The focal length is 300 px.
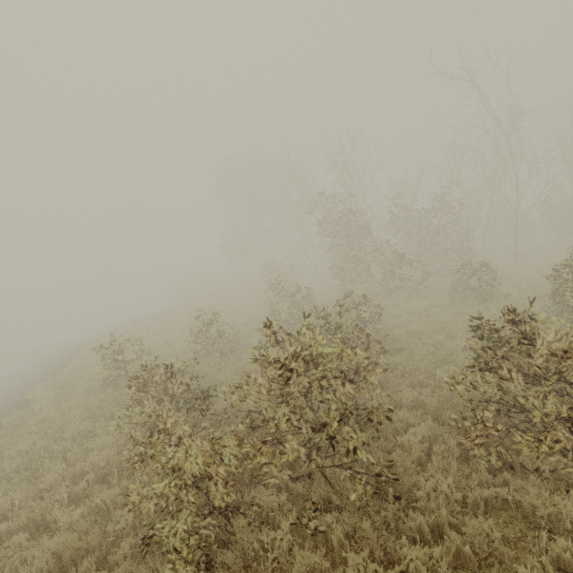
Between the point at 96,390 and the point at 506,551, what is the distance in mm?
12133

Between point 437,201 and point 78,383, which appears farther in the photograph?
point 437,201

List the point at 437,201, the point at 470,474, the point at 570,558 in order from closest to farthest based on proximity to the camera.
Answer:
the point at 570,558 → the point at 470,474 → the point at 437,201

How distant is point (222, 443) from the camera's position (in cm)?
501

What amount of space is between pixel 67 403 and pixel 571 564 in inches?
483

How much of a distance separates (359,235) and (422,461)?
12.6 meters

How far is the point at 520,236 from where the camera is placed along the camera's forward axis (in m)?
27.9

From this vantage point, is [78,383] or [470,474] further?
[78,383]

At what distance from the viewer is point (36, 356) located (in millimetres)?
18233

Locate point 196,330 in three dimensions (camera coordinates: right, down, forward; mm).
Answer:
(-3574, 1719, 11977)

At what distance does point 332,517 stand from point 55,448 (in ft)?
23.8

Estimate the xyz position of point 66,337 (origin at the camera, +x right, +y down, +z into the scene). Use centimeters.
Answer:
(-1616, 374, 2207)

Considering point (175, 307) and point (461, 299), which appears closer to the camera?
point (461, 299)

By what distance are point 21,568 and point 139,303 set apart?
29803 millimetres

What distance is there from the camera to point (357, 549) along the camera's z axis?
13.9 feet

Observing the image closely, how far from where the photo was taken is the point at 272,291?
1527 cm

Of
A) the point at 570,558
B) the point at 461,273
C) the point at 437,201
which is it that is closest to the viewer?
the point at 570,558

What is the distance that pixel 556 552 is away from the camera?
3962mm
